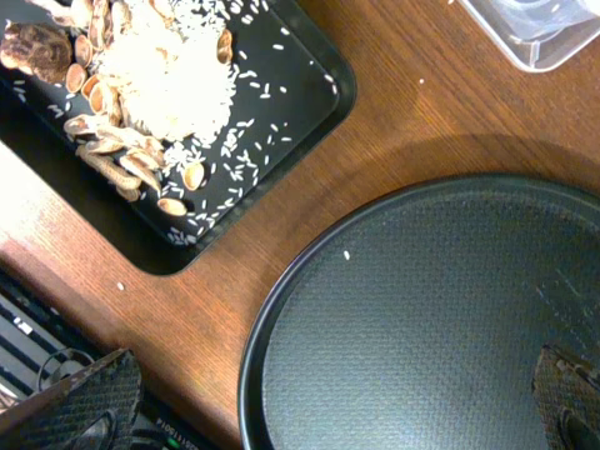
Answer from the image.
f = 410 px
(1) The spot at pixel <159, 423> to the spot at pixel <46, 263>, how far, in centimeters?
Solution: 14.9 centimeters or so.
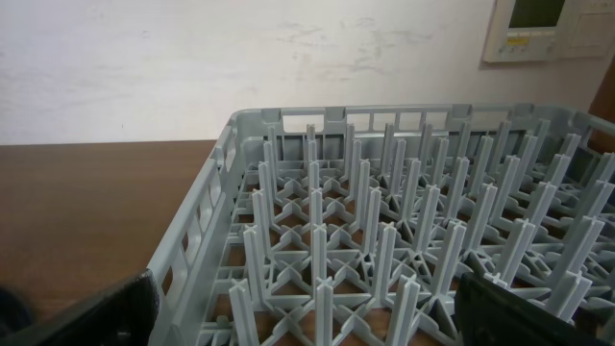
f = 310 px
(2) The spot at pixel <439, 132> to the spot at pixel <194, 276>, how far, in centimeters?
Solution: 40.7 centimeters or so.
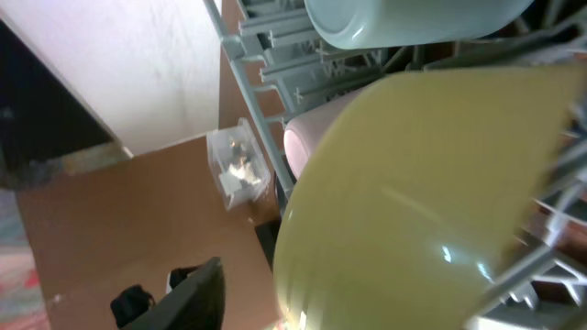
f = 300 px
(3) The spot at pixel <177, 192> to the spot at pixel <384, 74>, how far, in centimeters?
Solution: 112.8 centimeters or so.
